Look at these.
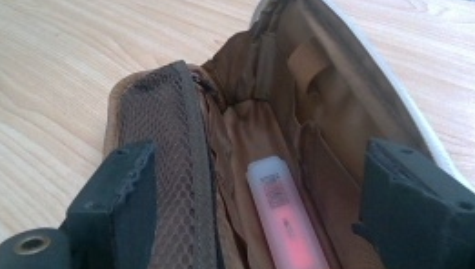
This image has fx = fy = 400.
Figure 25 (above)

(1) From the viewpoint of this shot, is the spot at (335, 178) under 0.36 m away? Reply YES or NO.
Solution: YES.
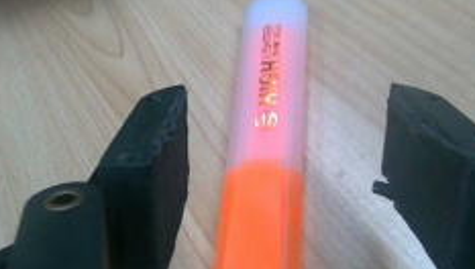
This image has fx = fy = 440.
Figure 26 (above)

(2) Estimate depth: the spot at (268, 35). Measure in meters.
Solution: 0.168
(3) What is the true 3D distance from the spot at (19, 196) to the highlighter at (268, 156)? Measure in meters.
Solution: 0.094
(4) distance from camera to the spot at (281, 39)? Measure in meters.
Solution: 0.166
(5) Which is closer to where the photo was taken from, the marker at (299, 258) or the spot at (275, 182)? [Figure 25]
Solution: marker at (299, 258)
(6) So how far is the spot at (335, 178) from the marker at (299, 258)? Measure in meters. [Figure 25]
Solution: 0.046
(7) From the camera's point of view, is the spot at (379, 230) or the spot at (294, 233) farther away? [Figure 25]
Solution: spot at (294, 233)
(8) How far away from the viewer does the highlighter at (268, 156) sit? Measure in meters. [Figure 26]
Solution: 0.142
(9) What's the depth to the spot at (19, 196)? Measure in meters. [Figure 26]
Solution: 0.166
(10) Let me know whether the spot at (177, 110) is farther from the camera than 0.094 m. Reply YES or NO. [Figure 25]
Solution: YES.
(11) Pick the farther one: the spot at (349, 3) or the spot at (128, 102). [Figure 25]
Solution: spot at (349, 3)
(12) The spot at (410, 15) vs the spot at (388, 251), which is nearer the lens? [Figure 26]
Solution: spot at (388, 251)
